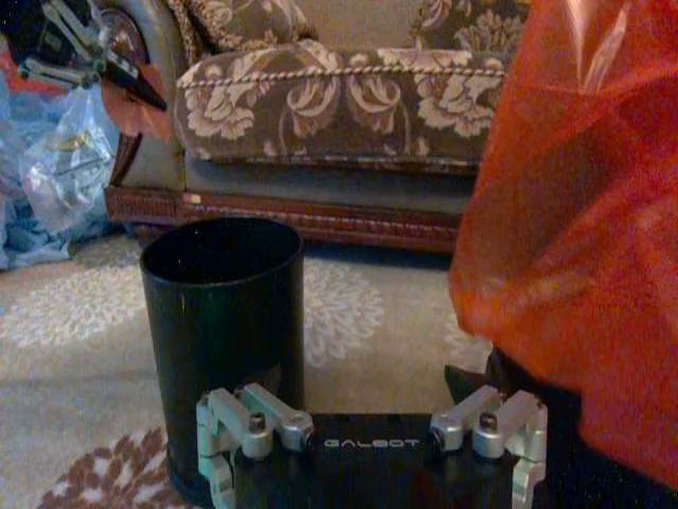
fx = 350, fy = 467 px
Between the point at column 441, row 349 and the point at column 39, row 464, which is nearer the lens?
The point at column 39, row 464
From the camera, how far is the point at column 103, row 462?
About 52.9cm
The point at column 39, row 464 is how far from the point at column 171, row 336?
About 32.5cm
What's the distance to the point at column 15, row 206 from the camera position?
About 103.1cm
